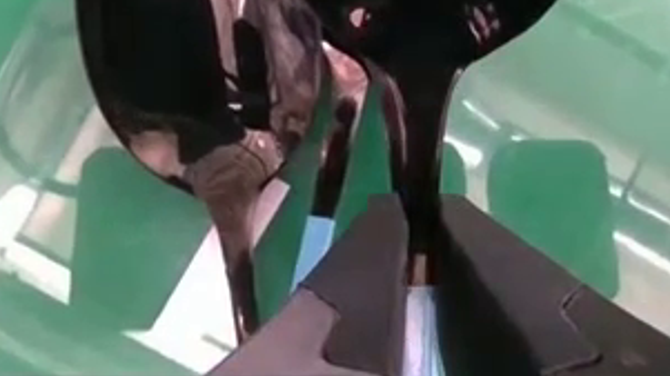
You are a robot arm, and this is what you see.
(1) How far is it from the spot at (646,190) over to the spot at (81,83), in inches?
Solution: 4.6 inches
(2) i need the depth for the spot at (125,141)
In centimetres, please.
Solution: 13.1 centimetres
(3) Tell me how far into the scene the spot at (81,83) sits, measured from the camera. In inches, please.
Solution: 5.7 inches
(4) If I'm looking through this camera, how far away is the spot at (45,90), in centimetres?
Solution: 14.4 centimetres
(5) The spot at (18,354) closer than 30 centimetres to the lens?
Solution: yes
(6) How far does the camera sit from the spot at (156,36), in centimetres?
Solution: 12.4 centimetres
